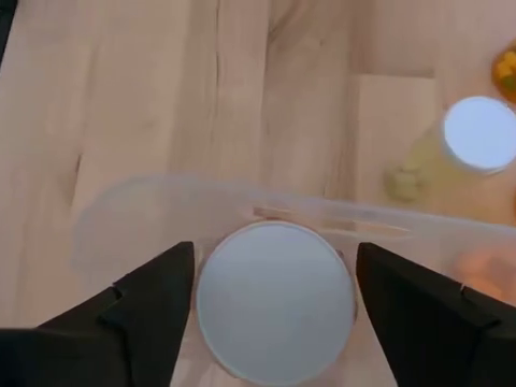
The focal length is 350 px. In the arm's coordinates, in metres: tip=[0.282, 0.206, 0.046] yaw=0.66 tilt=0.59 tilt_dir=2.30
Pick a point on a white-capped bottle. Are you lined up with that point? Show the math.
White-capped bottle: pixel (274, 298)
Going straight down, the gripper lands at: (281, 254)
Offset right in the image ≈ -0.003 m
Offset up in the image ≈ -0.013 m
Image right, in the arm's axes = (cos(yaw), sin(yaw)) = (cos(0.66), sin(0.66)) = (0.790, 0.613)
Image up, in the arm's axes = (-sin(yaw), cos(yaw)) = (-0.613, 0.790)
Move = offset right × image right + offset up × image up = -0.003 × (0.790, 0.613) + (-0.013) × (-0.613, 0.790) = (0.006, -0.012) m
Goal = tip + move = (0.282, 0.206) + (0.006, -0.012) = (0.288, 0.194) m
Length of the move = √(0.006² + (-0.012)²) = 0.013 m
Lined up (within 0.02 m)? 0.013 < 0.02, so yes
